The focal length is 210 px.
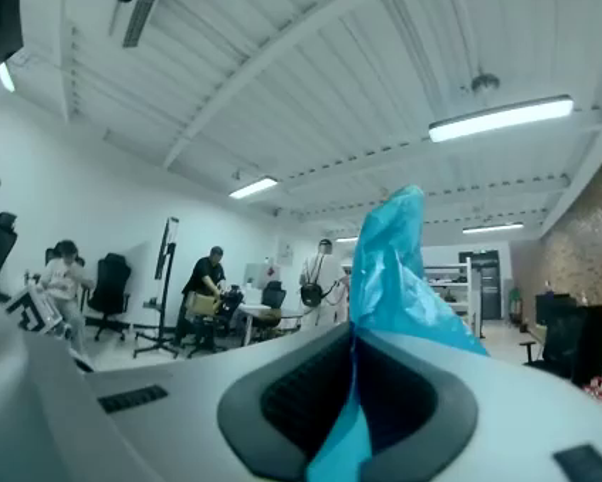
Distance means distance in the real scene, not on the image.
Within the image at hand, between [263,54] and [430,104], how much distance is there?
4.887 feet

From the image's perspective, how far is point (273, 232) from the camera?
497.5cm

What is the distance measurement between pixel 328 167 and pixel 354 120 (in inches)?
39.64

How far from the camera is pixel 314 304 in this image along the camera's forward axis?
2.566 meters

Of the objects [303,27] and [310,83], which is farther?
[310,83]

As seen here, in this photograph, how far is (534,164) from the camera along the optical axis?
156.6 centimetres

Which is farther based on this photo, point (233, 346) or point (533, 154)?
point (233, 346)

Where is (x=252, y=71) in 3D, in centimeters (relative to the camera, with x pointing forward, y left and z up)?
(143.8, 45.7, 132.5)

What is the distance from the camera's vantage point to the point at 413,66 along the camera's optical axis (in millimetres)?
1168

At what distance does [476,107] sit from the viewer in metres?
1.279

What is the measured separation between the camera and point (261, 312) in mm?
3214

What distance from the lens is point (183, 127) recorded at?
2.494 meters

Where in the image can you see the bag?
(392, 263)

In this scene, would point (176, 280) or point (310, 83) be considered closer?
point (310, 83)

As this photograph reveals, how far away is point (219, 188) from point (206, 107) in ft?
7.892

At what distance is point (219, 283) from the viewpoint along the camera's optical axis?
3511 millimetres

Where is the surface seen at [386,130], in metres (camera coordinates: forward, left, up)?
(1.951, -0.877, 1.183)

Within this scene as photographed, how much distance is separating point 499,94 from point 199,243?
4750mm
